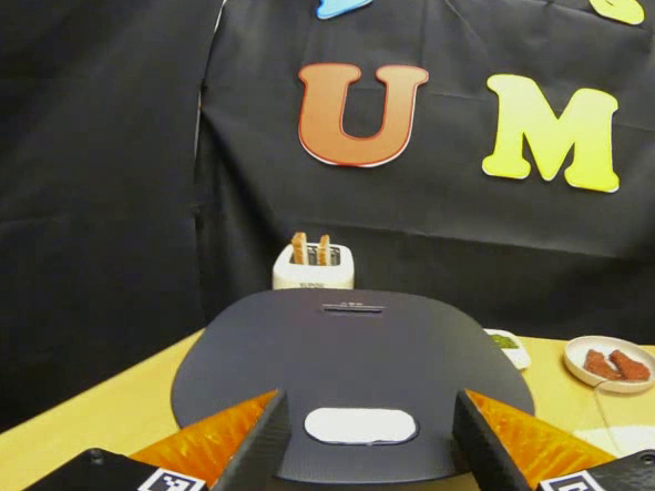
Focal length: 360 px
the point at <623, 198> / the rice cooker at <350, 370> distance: 30.6 inches
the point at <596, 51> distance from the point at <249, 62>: 34.6 inches
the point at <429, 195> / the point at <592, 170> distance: 15.2 inches
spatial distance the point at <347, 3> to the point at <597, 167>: 30.1 inches
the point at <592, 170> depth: 23.7 inches
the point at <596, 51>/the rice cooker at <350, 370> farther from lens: the point at <596, 51>
